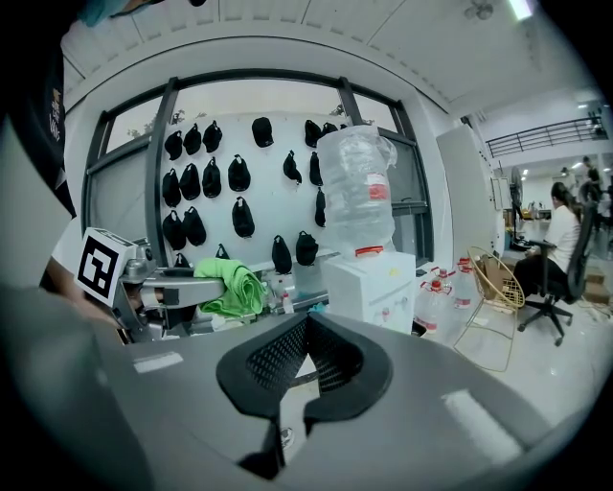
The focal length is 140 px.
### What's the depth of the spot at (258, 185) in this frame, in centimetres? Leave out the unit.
94.4

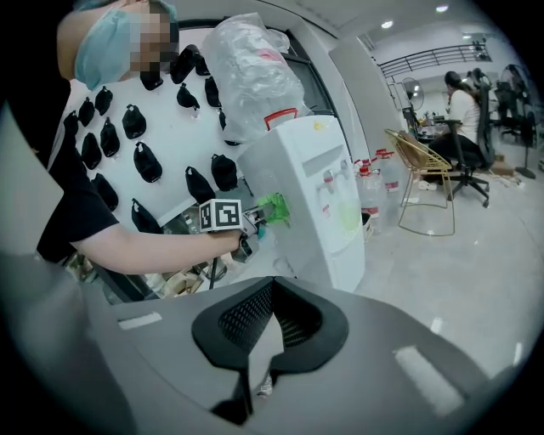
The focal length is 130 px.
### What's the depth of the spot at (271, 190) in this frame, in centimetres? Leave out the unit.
38.9

